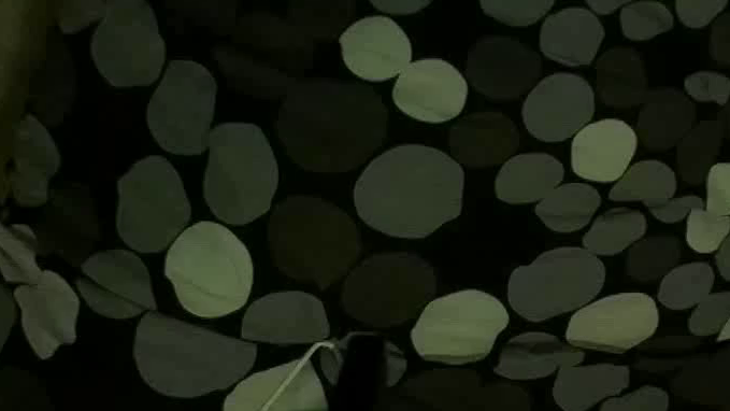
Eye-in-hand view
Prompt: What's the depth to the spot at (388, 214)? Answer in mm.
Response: 639 mm

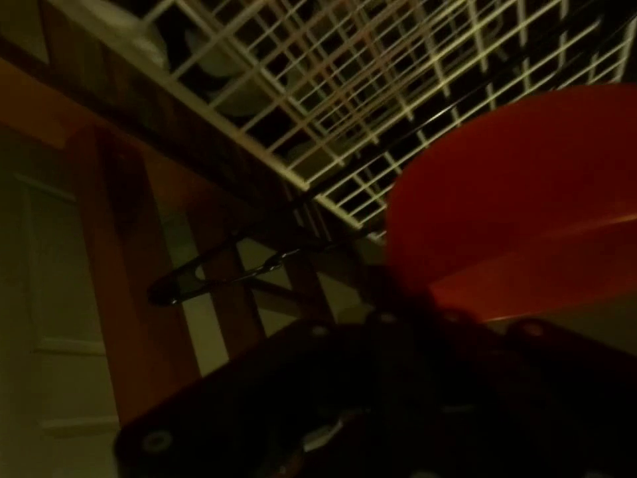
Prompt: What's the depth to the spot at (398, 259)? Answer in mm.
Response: 154 mm

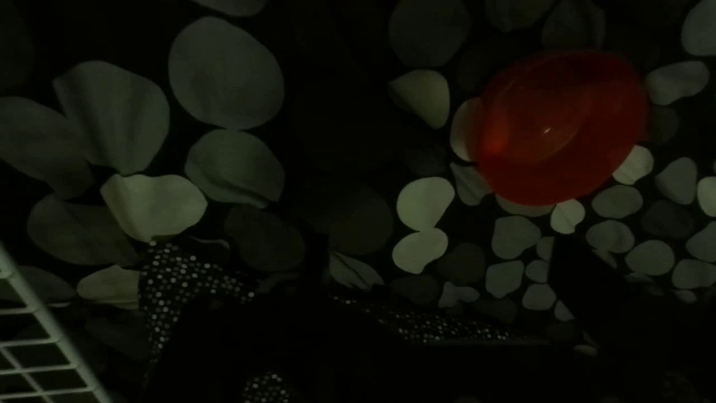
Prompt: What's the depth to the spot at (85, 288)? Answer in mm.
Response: 432 mm

